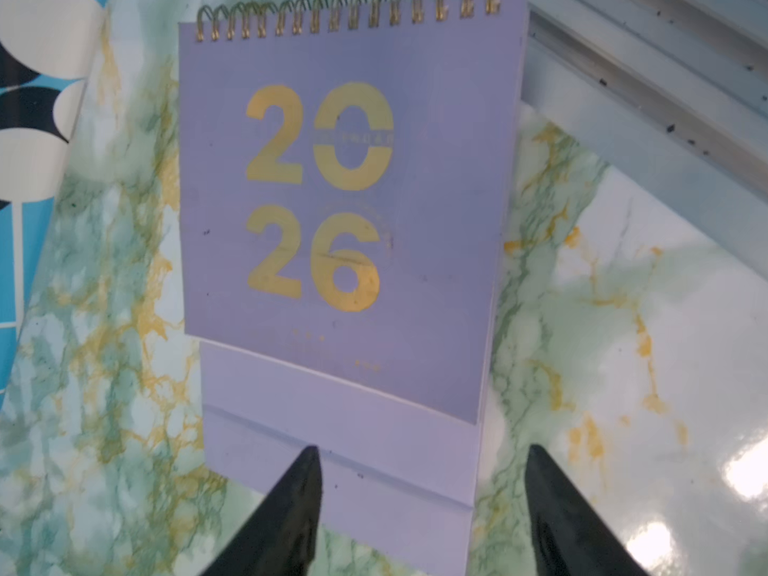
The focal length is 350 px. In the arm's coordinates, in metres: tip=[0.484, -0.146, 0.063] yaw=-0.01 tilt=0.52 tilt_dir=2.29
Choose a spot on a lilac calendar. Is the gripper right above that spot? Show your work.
Lilac calendar: pixel (349, 107)
Spot straight below the gripper: (458, 394)
Gap right in the picture ≈ -0.039 m
Gap up in the picture ≈ 0.102 m
Picture right, in the arm's axes = (cos(yaw), sin(yaw)) = (cos(-0.01), sin(-0.01)) = (1.000, -0.010)
Picture up, in the arm's axes = (-sin(yaw), cos(yaw)) = (0.010, 1.000)
Move = gap right × picture right + gap up × picture up = -0.039 × (1.000, -0.010) + 0.102 × (0.010, 1.000) = (-0.038, 0.102) m
New position = tip + move = (0.484, -0.146) + (-0.038, 0.102) = (0.446, -0.044) m
Distance to move = √((-0.038)² + 0.102²) = 0.109 m
Lined up (within 0.02 m)? 0.109 ≥ 0.02, so no
